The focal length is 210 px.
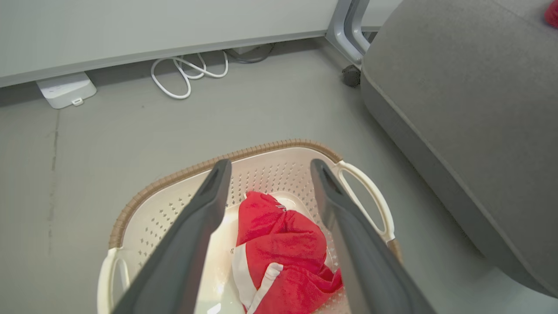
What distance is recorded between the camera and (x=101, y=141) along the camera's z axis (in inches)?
16.35

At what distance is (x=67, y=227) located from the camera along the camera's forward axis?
32.7cm

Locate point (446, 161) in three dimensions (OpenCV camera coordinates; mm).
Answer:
(304, 20, 374)

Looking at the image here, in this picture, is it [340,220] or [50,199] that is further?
[50,199]

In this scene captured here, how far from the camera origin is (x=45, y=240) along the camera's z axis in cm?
31.2

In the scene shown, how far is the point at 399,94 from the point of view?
42.2cm

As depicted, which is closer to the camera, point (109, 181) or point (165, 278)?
point (165, 278)

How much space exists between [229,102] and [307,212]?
0.322m

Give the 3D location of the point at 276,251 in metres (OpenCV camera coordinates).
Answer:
(-0.002, 0.140, 0.291)

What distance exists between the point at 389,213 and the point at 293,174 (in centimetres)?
15.2

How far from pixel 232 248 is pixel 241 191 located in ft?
0.313

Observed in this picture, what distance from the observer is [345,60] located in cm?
72.1

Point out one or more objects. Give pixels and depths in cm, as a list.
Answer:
- white power strip (66, 89): 42.8 cm
- grey seat (457, 96): 33.2 cm
- crumpled red garment (283, 253): 29.0 cm
- cream basket (148, 192): 23.3 cm

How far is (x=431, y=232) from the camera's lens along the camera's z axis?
0.437m

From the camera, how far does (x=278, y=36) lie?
588mm

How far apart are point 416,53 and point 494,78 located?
12.9 centimetres

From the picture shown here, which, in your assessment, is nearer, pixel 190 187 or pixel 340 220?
pixel 340 220

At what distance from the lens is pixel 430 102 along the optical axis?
1.221 feet
